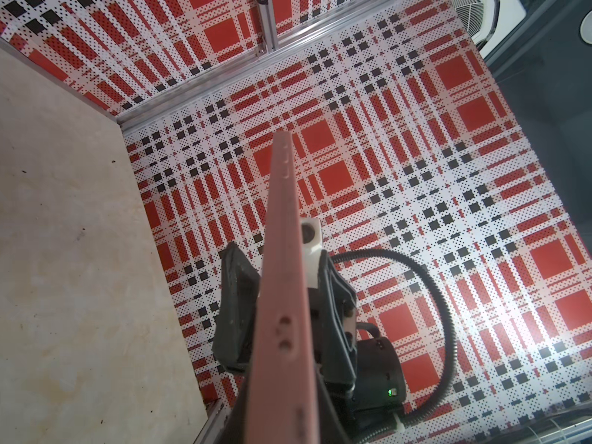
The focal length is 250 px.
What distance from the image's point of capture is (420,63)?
662 millimetres

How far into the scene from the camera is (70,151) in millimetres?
430

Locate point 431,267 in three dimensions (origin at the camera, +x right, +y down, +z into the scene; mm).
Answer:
(319, 101, 618)

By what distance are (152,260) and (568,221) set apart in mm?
957

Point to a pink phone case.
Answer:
(279, 269)

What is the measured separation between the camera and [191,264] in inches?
25.45

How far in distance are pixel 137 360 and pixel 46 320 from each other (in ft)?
0.528

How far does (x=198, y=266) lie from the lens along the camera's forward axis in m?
0.645

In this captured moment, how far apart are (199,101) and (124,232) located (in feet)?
1.301

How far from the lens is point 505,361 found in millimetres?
597

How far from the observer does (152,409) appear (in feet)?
1.329

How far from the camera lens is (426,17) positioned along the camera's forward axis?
2.206 ft

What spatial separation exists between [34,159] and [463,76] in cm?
90.9

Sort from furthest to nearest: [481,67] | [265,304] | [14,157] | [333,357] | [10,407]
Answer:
[481,67] → [14,157] → [10,407] → [333,357] → [265,304]

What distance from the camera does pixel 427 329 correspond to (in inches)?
23.90

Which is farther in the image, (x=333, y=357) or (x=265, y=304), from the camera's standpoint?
(x=333, y=357)

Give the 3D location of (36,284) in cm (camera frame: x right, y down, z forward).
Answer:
(-33.3, 7.5, 29.9)

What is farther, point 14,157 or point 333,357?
point 14,157
